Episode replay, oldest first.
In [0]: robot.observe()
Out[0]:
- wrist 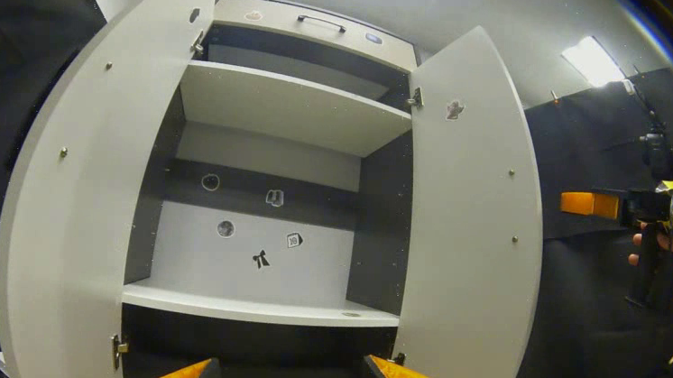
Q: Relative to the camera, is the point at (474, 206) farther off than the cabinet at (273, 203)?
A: No.
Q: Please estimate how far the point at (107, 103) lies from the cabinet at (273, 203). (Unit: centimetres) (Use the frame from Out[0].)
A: 47.2 centimeters.
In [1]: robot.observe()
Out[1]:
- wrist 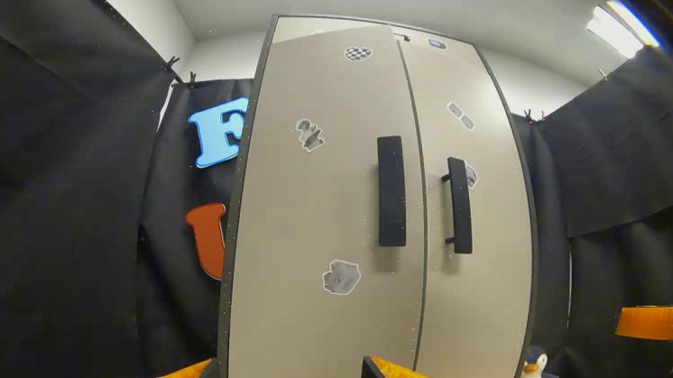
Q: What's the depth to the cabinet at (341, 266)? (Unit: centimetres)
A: 32.3 centimeters.
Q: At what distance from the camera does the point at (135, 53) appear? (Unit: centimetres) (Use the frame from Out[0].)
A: 20.9 centimeters.
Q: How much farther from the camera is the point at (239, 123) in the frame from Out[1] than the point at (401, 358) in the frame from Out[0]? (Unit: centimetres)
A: 62.1 centimeters.
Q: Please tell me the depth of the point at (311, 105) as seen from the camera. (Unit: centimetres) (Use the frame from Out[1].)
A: 40.9 centimeters.
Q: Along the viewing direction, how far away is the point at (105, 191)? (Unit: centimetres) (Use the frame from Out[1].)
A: 63.3 centimeters.
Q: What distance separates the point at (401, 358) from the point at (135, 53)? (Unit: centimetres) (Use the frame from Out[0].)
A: 57.8 centimeters.
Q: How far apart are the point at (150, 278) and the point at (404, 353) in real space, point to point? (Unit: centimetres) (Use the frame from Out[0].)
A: 53.0 centimeters.
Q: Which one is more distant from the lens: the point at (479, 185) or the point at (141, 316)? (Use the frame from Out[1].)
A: The point at (141, 316).
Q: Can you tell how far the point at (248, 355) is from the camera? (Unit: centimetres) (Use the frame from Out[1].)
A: 29.2 centimeters.
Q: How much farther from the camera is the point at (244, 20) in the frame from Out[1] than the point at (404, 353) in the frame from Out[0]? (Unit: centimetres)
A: 125.5 centimeters.
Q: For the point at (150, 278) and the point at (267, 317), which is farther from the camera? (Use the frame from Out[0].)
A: The point at (150, 278).
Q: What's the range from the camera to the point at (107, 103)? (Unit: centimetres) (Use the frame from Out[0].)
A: 18.8 centimeters.
